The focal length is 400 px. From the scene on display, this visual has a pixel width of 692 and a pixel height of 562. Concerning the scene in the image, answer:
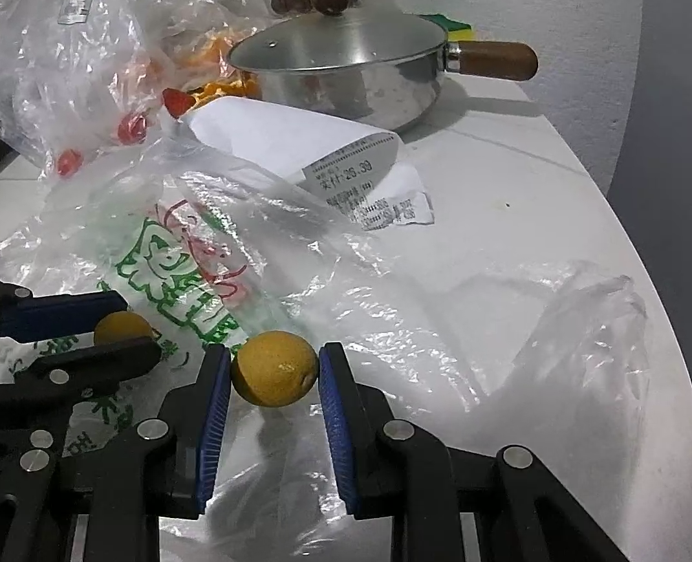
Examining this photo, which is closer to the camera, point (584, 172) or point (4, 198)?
point (584, 172)

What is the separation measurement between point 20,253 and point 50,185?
129 millimetres

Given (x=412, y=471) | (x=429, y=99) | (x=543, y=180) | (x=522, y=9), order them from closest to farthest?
(x=412, y=471)
(x=543, y=180)
(x=429, y=99)
(x=522, y=9)

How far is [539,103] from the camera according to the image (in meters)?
0.53

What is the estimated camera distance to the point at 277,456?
0.434 ft

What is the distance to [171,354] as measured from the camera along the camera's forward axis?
0.17 m

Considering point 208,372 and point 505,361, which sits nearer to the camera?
point 208,372

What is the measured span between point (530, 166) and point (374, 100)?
112mm

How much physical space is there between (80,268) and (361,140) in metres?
0.18

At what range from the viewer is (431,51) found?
21.9 cm

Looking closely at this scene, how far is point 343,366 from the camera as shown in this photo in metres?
0.11

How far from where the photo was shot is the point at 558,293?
0.17 m

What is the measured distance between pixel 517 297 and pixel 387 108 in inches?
5.65

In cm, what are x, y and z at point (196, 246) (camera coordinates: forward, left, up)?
(18.5, 7.2, 1.6)

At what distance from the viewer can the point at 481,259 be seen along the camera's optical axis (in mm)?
189

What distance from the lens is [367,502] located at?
0.07 meters

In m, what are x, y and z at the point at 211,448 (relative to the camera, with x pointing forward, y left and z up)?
(0.079, 0.028, -0.038)

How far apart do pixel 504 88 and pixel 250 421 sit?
0.34 meters

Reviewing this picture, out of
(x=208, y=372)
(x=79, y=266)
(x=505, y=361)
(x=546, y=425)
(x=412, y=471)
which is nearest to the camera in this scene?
(x=412, y=471)

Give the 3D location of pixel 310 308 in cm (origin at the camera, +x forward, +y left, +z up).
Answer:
(15.2, 1.4, -1.0)

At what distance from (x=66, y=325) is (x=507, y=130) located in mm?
305

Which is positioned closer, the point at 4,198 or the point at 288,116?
the point at 288,116

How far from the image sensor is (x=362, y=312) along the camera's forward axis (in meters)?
0.14
